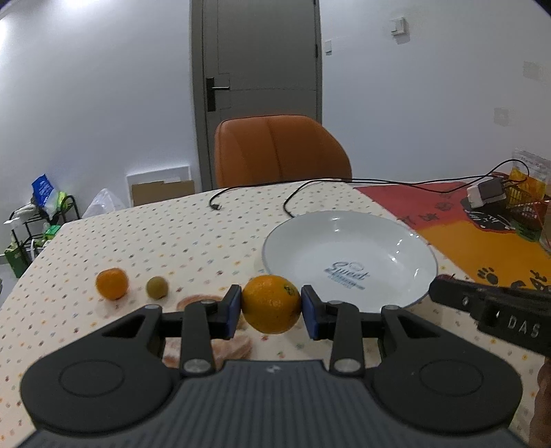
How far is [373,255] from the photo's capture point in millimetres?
329

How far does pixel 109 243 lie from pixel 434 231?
58.0 centimetres

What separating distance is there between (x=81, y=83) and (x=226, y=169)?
1.539m

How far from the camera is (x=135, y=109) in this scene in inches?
54.19

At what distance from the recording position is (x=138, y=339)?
0.067 meters

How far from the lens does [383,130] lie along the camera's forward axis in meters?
1.136

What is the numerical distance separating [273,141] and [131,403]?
78.5 cm

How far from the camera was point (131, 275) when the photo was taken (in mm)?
309

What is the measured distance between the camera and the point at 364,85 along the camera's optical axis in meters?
1.178

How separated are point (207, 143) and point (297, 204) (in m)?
1.334

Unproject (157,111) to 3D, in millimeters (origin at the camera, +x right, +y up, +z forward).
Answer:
(-754, 779, 1430)

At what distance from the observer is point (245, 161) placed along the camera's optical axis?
670 millimetres

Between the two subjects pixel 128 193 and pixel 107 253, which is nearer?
pixel 107 253

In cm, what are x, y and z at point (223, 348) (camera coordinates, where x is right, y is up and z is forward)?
(-4.1, -9.9, 19.4)

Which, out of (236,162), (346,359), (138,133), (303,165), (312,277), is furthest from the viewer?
(138,133)

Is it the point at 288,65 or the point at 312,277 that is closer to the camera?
the point at 312,277

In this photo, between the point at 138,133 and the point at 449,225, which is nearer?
the point at 449,225

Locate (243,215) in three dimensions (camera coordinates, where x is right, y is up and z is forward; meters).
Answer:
(-0.053, 0.027, 0.460)

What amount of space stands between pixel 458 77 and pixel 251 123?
0.771 meters

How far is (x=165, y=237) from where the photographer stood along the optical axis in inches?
15.60

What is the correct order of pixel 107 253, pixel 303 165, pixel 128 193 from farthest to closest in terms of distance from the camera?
pixel 128 193, pixel 303 165, pixel 107 253

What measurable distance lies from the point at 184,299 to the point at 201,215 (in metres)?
0.244

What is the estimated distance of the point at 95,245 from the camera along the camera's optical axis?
377mm
